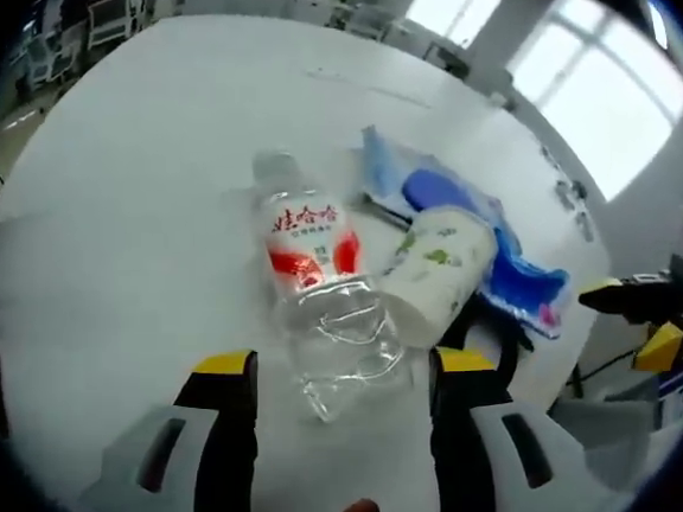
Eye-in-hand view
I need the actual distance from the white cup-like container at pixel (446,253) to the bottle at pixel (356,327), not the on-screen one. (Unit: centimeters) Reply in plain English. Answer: Somewhere around 6.9 centimetres.
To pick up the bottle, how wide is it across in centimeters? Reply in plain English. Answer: About 4.4 centimetres.
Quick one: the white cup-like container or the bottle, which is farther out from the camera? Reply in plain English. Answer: The white cup-like container sits farther back.
